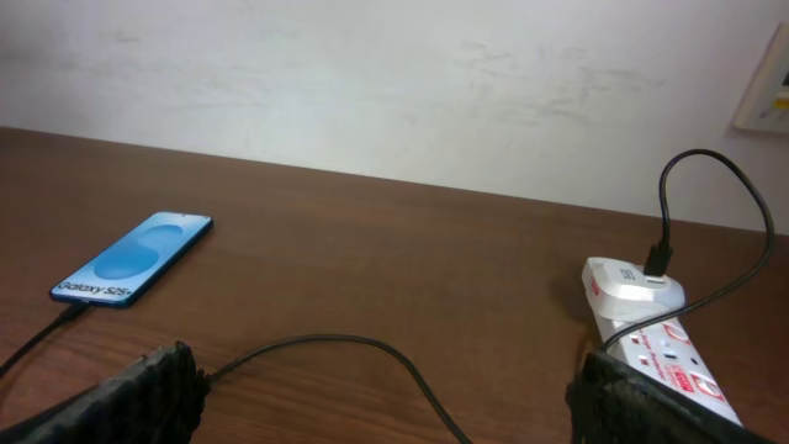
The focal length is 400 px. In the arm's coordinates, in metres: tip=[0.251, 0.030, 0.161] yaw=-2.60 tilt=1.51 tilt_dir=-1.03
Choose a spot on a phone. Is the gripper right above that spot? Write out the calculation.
Phone: pixel (114, 279)
Going straight down, the gripper lands: below the image
Gap right in the image: about -0.247 m
Gap up in the image: about 0.228 m
Image right, in the arm's axes = (cos(yaw), sin(yaw)) = (cos(-2.60), sin(-2.60)) = (-0.857, -0.516)
Image up, in the arm's axes = (-sin(yaw), cos(yaw)) = (0.516, -0.857)
Move = gap right * image right + gap up * image up = -0.247 * (-0.857, -0.516) + 0.228 * (0.516, -0.857) = (0.329, -0.068) m
Goal = tip + move = (0.251, 0.030) + (0.329, -0.068) = (0.580, -0.038) m
Length of the move = sqrt(0.329^2 + (-0.068)^2) = 0.336 m
Lined up (within 0.02 m)? 0.336 >= 0.02, so no
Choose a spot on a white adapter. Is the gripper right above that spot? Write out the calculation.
White adapter: pixel (629, 296)
Going straight down, the gripper lands: below the image
Gap right in the image: about 0.204 m
Gap up in the image: about 0.194 m
Image right, in the arm's axes = (cos(yaw), sin(yaw)) = (cos(-2.60), sin(-2.60)) = (-0.857, -0.516)
Image up, in the arm's axes = (-sin(yaw), cos(yaw)) = (0.516, -0.857)
Move = gap right * image right + gap up * image up = 0.204 * (-0.857, -0.516) + 0.194 * (0.516, -0.857) = (-0.075, -0.272) m
Goal = tip + move = (0.251, 0.030) + (-0.075, -0.272) = (0.176, -0.242) m
Length of the move = sqrt((-0.075)^2 + (-0.272)^2) = 0.282 m
Lined up (within 0.02 m)? 0.282 >= 0.02, so no
